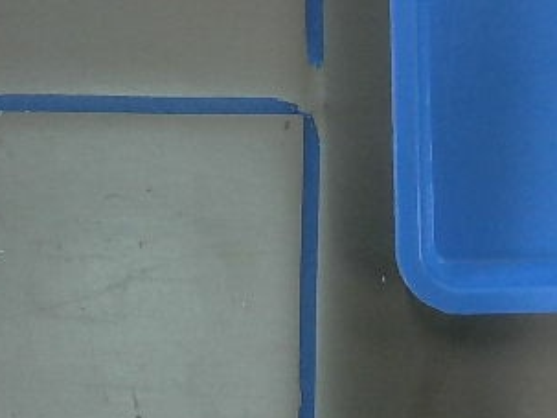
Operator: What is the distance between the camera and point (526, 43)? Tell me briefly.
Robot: Depth: 48.5 centimetres.
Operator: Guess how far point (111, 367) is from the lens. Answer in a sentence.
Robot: Its depth is about 52.2 centimetres.
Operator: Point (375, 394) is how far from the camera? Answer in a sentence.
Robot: It's roughly 51.9 centimetres from the lens.
